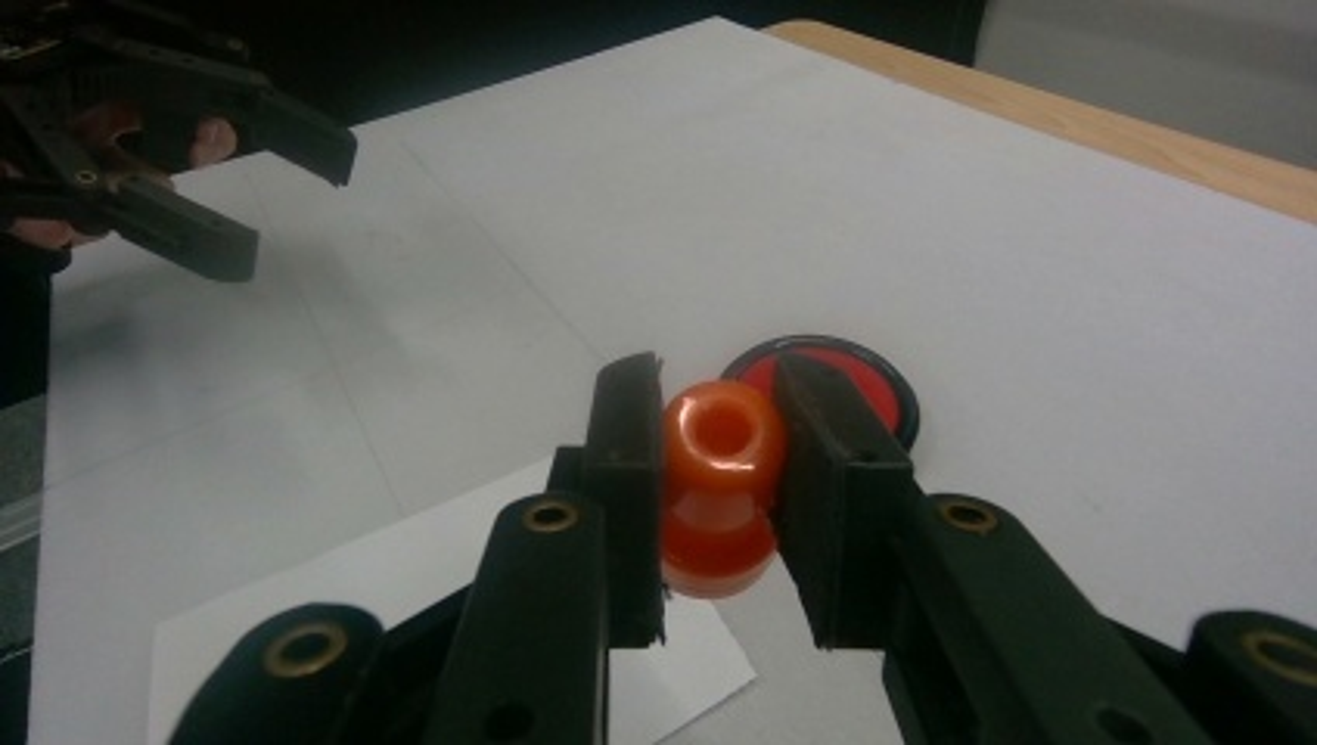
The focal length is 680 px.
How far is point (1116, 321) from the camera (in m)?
0.27
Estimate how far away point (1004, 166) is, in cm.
36.3
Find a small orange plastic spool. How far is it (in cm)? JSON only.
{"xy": [725, 433], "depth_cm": 9.2}
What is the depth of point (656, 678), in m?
0.18
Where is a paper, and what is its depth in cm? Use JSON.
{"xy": [396, 569], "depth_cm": 21.0}
